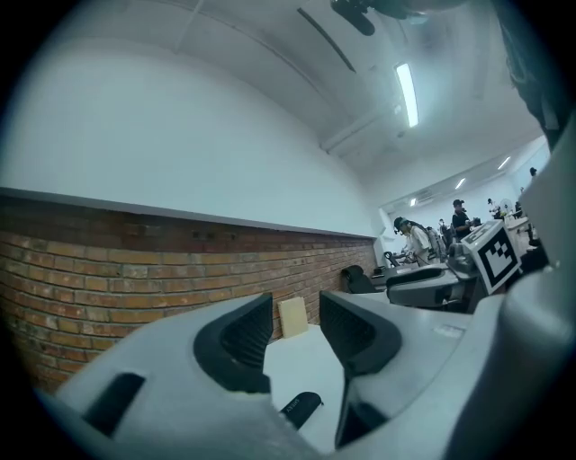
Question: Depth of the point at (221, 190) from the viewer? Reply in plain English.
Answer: Roughly 0.584 m.

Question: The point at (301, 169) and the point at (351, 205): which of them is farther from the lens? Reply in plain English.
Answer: It would be the point at (351, 205).

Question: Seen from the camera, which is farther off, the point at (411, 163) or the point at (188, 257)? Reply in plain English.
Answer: My answer is the point at (411, 163).

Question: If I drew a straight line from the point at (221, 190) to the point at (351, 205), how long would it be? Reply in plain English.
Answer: Close to 1.853 m.

